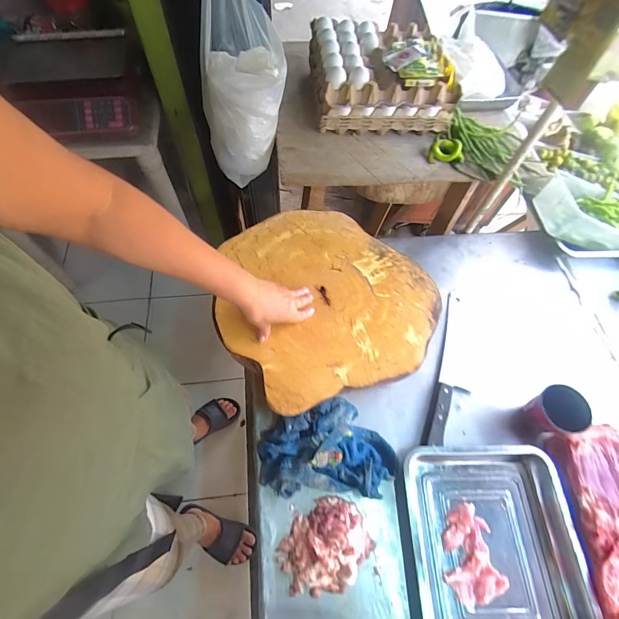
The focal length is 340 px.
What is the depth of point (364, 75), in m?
0.72
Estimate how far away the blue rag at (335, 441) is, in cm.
58.3
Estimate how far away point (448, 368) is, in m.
0.68
